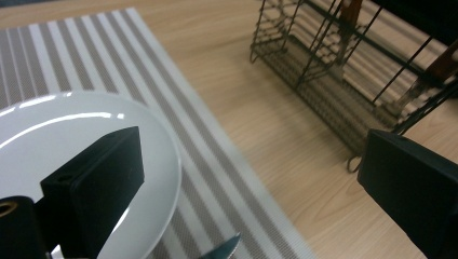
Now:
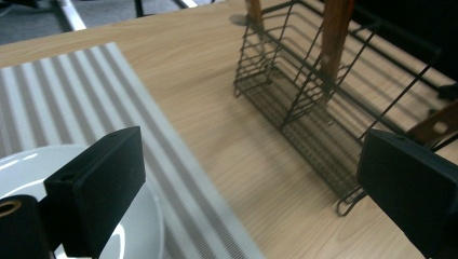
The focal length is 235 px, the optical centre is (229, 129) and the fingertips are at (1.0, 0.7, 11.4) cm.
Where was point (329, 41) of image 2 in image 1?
out of view
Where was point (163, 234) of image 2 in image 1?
[181, 178]
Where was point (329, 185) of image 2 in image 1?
[345, 142]
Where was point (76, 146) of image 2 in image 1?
[96, 92]
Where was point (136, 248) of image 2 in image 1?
[151, 188]
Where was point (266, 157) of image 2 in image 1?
[280, 116]
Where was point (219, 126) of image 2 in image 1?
[235, 87]
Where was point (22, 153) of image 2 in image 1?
[47, 96]
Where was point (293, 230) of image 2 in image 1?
[304, 181]
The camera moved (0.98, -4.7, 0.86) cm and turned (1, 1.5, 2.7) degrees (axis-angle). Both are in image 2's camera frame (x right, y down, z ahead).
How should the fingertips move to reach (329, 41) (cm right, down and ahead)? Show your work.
Same point in image 1: out of view, so can't triangulate
Depth by eye ≈ 16.3 cm
Right of the camera ≈ 7.1 cm
Down from the camera ≈ -6.2 cm
From the fingertips = (right, down, depth) − fingertips = (7.1, -6.2, 16.3) − (1.0, 0.7, 11.4) = (6.1, -6.9, 4.9) cm
Between the fingers? no
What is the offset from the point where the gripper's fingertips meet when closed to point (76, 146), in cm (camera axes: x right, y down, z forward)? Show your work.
Same point in image 1: (96, 92)
Lens distortion: small
Corrected for the turn = (96, 92) rotated by (-1, -1.5, -2.7) degrees = (87, 102)
Shift in y = 102 − 146 = -44 px
Pixels from centre = 102 − 129 = -27 px
Depth = (focal length × move down − pixels from centre × move ahead) ÷ shift = (235 × (-4.7) − (-27) × 0.86) ÷ (-44) = (-1104.5 − (-23.22)) ÷ (-44) = -1081.28 ÷ (-44) = 24.6 cm
Right of the camera ≈ -16.2 cm
Down from the camera ≈ 1.7 cm
From the fingertips = (right, down, depth) − fingertips = (-16.2, 1.7, 24.6) − (1.0, 0.7, 11.4) = (-17.2, 1.0, 13.2) cm
Between the fingers? no
